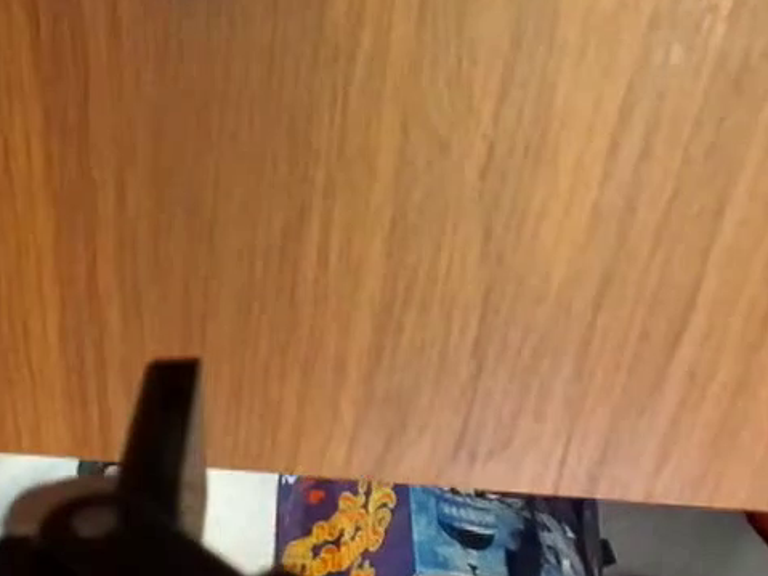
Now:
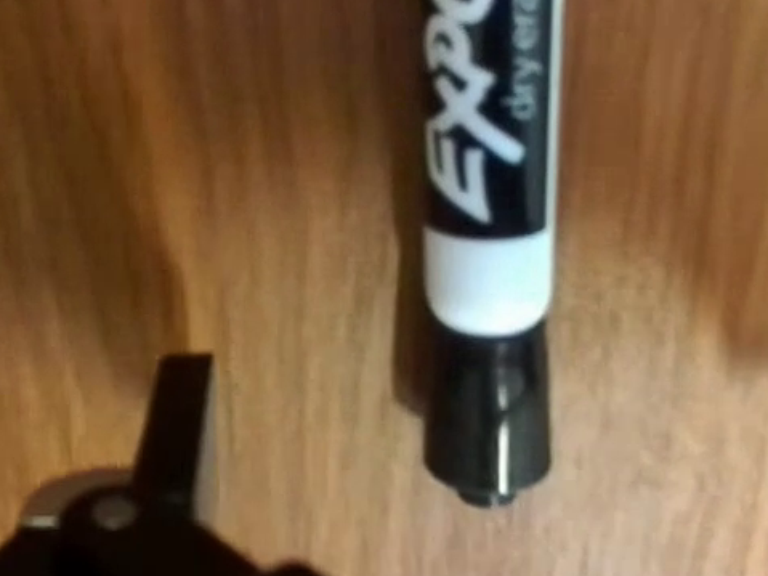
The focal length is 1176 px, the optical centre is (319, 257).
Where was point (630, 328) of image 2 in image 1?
out of view
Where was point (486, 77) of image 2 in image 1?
out of view
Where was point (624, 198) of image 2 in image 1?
out of view
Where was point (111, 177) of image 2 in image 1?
out of view
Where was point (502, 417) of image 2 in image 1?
out of view
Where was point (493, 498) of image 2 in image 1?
out of view
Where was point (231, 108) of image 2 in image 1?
out of view
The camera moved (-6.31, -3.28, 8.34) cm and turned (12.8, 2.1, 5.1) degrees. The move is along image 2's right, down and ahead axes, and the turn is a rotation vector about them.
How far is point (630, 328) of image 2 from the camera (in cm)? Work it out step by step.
Same point in image 1: out of view, so can't triangulate
Estimated depth ≈ 17.2 cm
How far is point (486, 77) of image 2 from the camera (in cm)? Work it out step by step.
Same point in image 1: out of view, so can't triangulate
Estimated depth ≈ 14.0 cm
